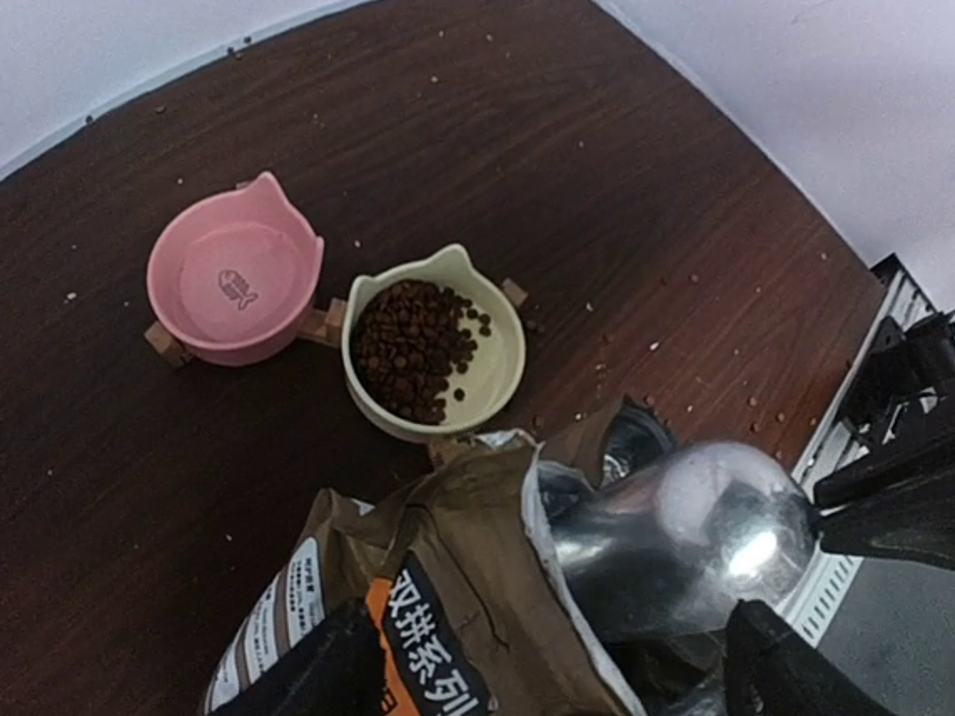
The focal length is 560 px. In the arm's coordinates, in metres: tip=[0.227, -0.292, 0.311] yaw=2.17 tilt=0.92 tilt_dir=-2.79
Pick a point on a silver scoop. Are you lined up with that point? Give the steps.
Silver scoop: at (685, 534)
Going straight down, the gripper lands at: (417, 601)
Offset right in the image ≈ 0.047 m
Offset up in the image ≈ 0.023 m
Image right, in the arm's axes = (cos(yaw), sin(yaw)) = (cos(2.17), sin(2.17)) = (-0.564, 0.826)
Image up, in the arm's axes = (-sin(yaw), cos(yaw)) = (-0.826, -0.564)
Move = offset right × image right + offset up × image up = 0.047 × (-0.564, 0.826) + 0.023 × (-0.826, -0.564) = (-0.046, 0.026) m
Goal = tip + move = (0.227, -0.292) + (-0.046, 0.026) = (0.181, -0.266) m
Length of the move = √((-0.046)² + 0.026²) = 0.053 m
Lined up (within 0.02 m)? 0.053 ≥ 0.02, so no
